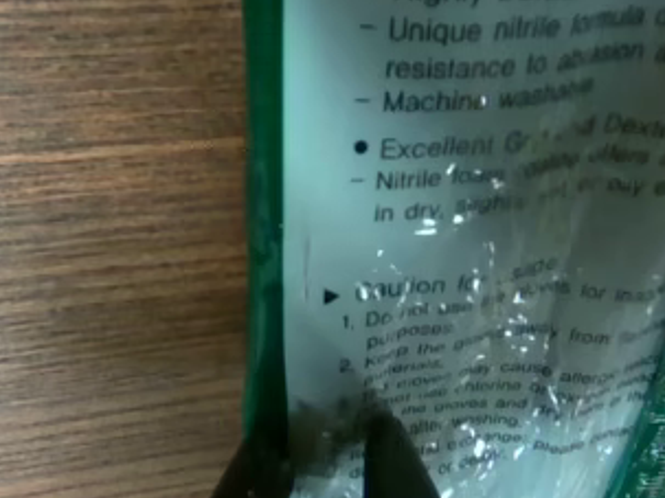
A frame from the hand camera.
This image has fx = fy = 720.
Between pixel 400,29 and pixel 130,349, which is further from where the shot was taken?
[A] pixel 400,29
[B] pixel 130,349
B
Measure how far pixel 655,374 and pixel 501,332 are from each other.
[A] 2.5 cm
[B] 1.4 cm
A
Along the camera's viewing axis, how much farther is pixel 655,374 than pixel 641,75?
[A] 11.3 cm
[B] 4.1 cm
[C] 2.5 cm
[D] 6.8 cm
C
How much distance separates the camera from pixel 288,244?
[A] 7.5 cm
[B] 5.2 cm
A
